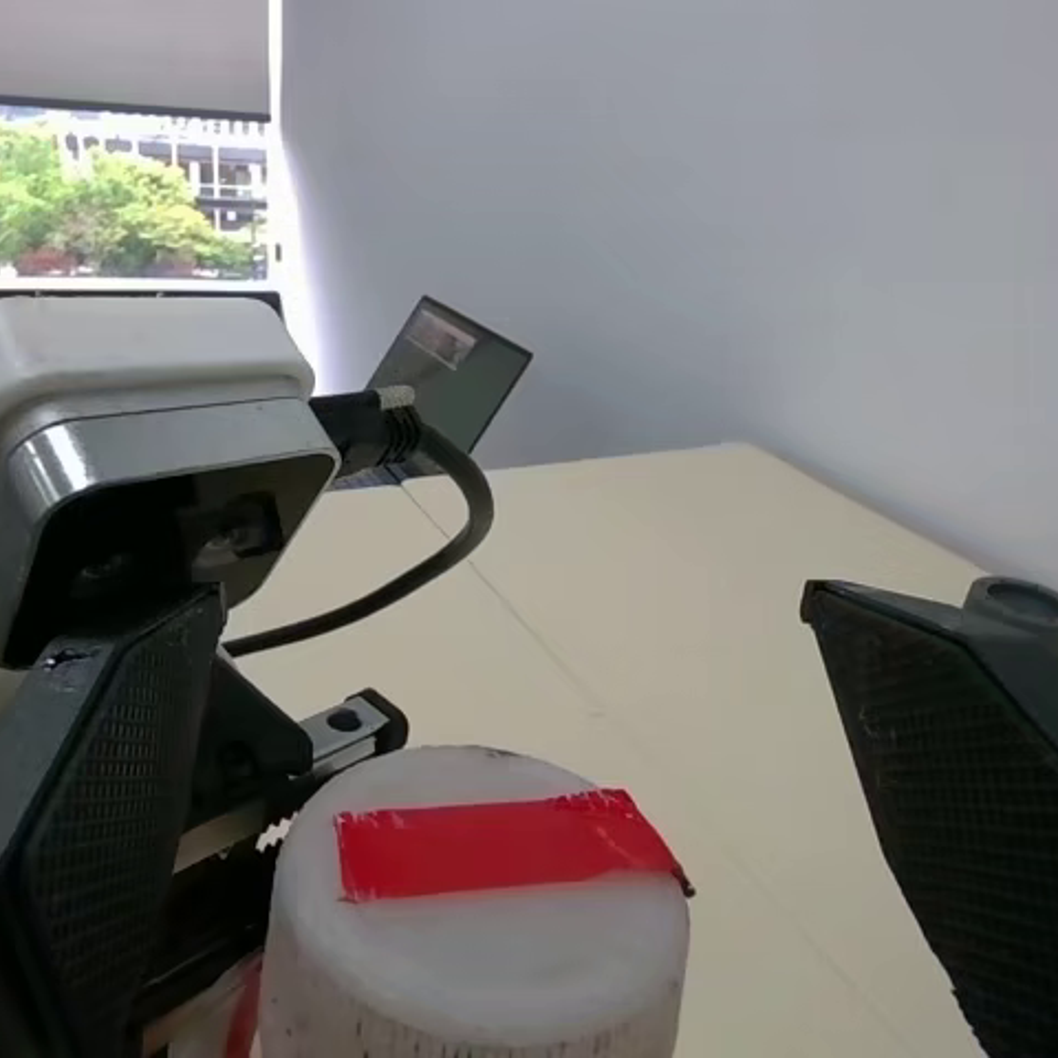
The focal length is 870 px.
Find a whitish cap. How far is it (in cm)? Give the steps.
Location: (486, 904)
Opposite edges: (272, 901), (688, 901)
Apparent size = 688 - 272 = 416 px
Real size ≈ 4.7 cm
Depth = focal length * real size / apparent size = 870 * 4.7 / 416 = 9.8 cm
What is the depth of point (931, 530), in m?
0.74
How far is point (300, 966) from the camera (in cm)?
9.0
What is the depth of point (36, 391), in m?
0.10
